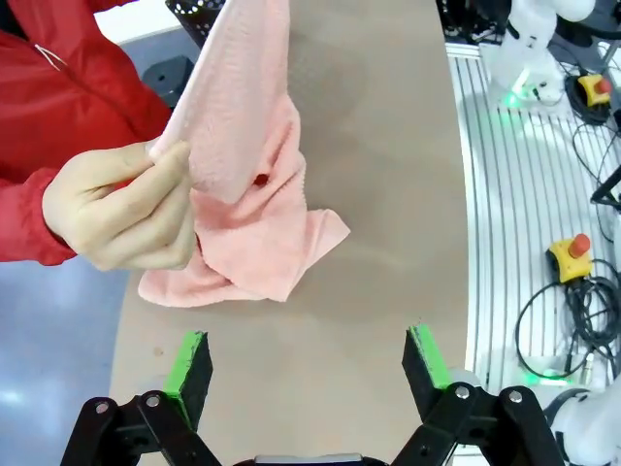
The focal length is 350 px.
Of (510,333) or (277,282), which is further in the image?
(510,333)

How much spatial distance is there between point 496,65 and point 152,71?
0.872m

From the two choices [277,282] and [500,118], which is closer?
[277,282]

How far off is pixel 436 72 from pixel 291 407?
2.263ft

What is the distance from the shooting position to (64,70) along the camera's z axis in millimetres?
419

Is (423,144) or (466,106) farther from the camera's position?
(466,106)

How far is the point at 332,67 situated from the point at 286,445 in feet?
2.366

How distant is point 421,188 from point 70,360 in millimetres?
872

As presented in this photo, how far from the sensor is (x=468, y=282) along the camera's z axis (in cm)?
51.0

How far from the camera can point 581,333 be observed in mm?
553

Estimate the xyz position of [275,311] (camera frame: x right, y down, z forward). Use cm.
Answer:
(-5.5, 11.4, 54.6)

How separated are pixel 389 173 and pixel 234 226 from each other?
27.7 centimetres

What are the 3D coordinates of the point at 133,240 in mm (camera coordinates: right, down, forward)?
(-120, 1, 220)

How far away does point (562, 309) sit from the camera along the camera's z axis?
58.8cm

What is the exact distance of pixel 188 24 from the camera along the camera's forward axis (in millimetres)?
580

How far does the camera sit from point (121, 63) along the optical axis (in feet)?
1.803

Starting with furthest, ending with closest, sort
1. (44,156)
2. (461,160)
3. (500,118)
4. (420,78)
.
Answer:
1. (500,118)
2. (420,78)
3. (461,160)
4. (44,156)

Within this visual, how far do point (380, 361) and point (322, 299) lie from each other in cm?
13.1

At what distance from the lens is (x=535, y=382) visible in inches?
21.11

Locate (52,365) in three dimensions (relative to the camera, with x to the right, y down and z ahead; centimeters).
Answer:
(-65.9, 32.5, 69.1)

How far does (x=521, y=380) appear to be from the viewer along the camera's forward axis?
559 mm

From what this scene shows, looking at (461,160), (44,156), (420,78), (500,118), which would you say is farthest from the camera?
(500,118)

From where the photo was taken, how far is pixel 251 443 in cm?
48.2
